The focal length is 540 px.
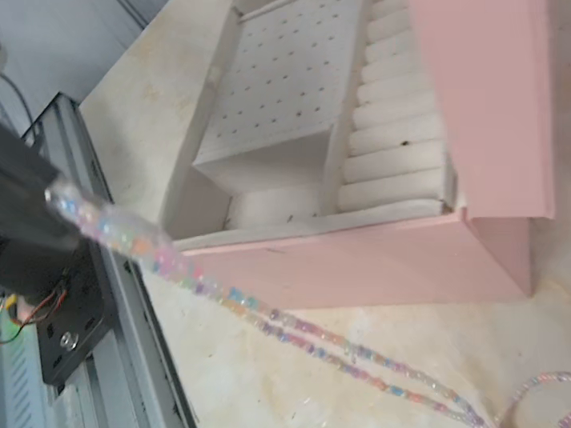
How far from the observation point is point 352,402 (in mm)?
272

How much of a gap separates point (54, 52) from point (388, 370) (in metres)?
0.578

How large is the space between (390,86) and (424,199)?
0.065 metres

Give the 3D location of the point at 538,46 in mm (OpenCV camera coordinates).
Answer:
(54, -33, 105)

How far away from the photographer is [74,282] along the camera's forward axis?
0.461 metres

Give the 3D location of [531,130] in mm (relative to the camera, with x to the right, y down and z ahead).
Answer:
(62, -20, 128)

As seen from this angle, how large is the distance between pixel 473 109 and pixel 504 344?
0.456 ft

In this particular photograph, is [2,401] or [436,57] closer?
[436,57]

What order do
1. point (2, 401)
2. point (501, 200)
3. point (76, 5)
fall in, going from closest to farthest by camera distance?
1. point (501, 200)
2. point (2, 401)
3. point (76, 5)

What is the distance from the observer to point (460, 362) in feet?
0.797

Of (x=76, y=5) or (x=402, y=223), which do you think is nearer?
(x=402, y=223)

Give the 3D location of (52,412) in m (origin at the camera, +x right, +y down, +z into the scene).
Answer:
(-0.160, 0.127, 0.424)

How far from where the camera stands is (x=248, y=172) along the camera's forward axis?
29.9 centimetres

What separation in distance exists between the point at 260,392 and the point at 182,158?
12.6 cm

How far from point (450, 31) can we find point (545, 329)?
0.160 m

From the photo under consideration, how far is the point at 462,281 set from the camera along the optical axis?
22.8cm

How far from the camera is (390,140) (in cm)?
23.3

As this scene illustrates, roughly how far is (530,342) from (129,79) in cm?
50.7

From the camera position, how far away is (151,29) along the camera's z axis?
2.060 feet

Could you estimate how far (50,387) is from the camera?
1.443 ft

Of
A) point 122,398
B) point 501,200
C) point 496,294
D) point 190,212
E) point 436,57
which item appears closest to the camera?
point 436,57

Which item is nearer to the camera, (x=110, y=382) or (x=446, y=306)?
(x=446, y=306)

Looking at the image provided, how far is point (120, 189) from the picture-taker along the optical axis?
51.0cm
